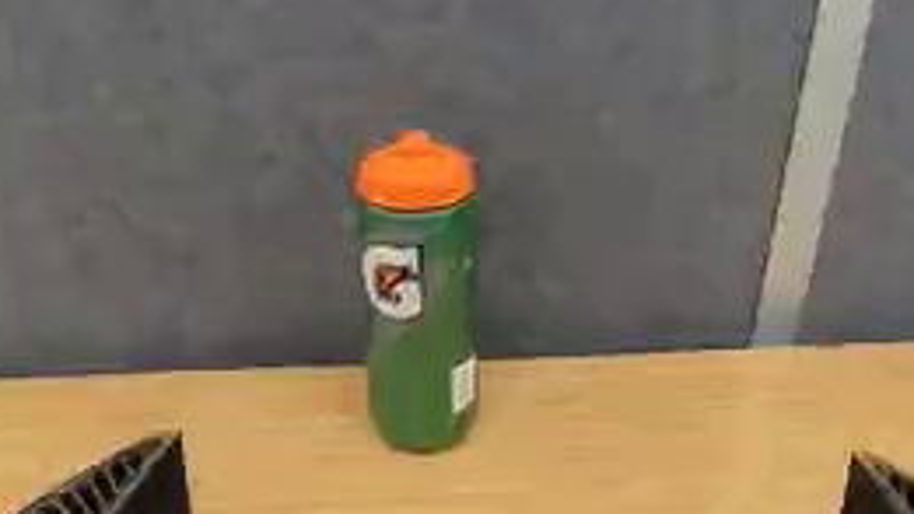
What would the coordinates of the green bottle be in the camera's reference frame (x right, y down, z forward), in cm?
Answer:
[-5.7, -5.3, 48.2]
